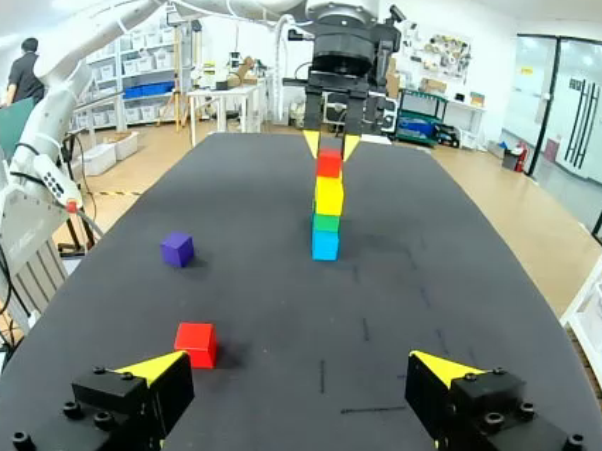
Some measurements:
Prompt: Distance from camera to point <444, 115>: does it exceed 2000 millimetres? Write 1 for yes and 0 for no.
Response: 1

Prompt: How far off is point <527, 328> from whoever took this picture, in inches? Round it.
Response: approximately 11 inches

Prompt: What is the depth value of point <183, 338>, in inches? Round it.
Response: approximately 9 inches

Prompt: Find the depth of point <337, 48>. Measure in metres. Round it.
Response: approximately 0.27 metres

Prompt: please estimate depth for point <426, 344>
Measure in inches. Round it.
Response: approximately 11 inches

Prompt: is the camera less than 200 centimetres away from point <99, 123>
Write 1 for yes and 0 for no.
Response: 0

